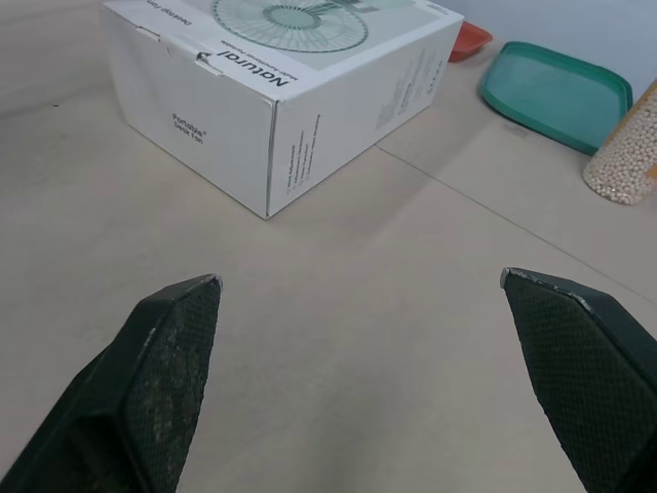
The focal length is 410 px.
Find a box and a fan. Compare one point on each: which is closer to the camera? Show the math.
Box: at (265, 92), depth ≈ 21.7 cm
Fan: at (309, 26), depth ≈ 28.5 cm
Depths: 21.7 < 28.5
Answer: box
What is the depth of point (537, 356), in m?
0.085
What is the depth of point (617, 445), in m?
0.061
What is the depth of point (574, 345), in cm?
7.1
